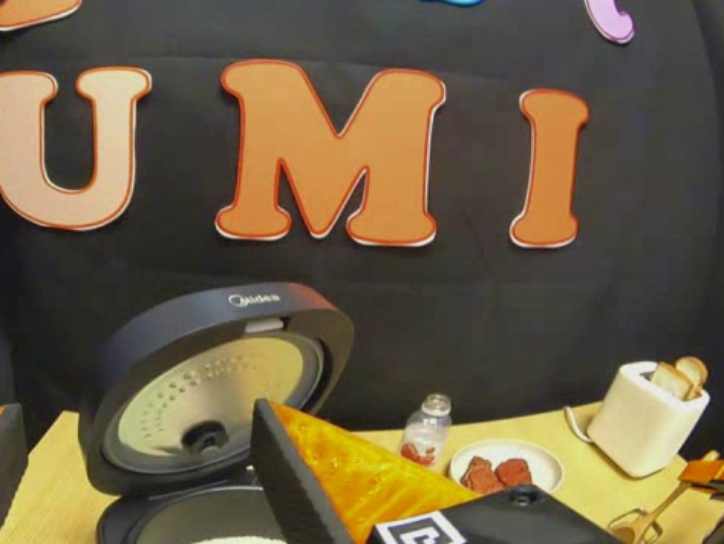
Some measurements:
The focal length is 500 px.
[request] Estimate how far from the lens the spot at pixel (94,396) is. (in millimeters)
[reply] Close to 292 mm.
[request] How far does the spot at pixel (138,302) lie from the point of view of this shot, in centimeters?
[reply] It's about 77.3 cm away.
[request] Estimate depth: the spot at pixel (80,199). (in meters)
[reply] About 0.691 m from the camera.
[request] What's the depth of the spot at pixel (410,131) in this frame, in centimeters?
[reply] Around 77.4 cm.
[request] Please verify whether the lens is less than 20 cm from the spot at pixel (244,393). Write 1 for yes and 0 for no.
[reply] 0
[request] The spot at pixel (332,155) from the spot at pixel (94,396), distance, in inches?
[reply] Approximately 22.4 in.
